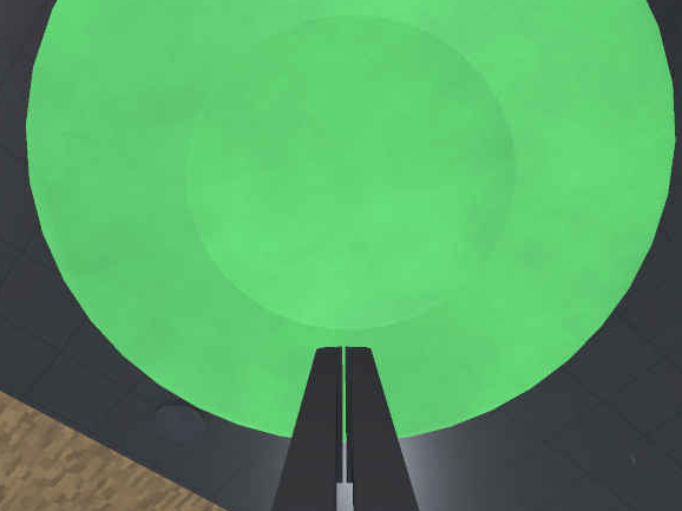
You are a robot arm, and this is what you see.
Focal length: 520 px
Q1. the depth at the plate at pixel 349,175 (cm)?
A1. 19.6 cm or so.

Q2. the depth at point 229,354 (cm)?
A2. 22.2 cm or so.

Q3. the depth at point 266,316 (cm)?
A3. 22.4 cm or so.

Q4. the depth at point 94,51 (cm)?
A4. 16.2 cm or so.

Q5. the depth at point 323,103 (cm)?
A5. 18.4 cm or so.

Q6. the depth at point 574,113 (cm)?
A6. 17.9 cm or so.

